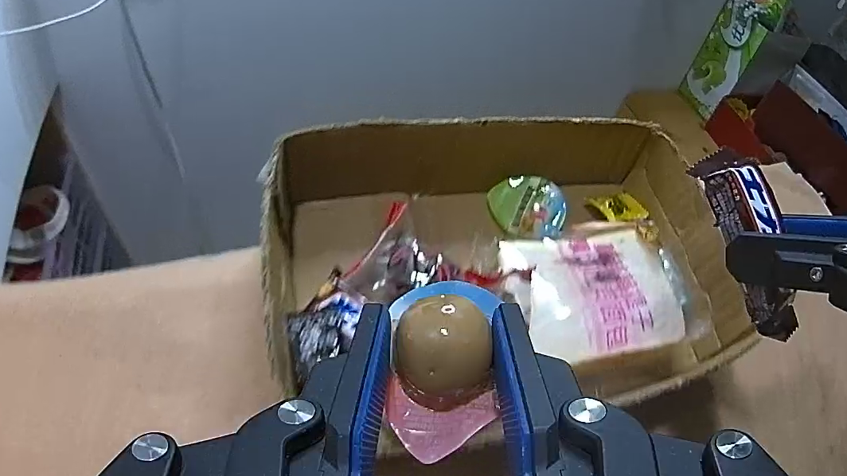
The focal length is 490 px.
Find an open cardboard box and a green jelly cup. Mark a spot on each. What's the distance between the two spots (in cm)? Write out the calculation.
Open cardboard box: pixel (450, 150), depth ≈ 29.5 cm
Green jelly cup: pixel (526, 204), depth ≈ 30.2 cm
Gap across the image ≈ 5.7 cm
Depth gap = 30.2 - 29.5 = 0.7 cm
Straight-line distance = √(gap across the image² + depth gap²) = √(5.7² + 0.7²) = 5.7 cm
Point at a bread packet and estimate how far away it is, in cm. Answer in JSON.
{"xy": [602, 292], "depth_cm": 24.4}
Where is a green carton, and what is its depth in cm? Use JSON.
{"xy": [737, 41], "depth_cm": 76.5}
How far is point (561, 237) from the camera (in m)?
0.292
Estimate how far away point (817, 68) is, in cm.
80.2
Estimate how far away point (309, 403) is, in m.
0.079
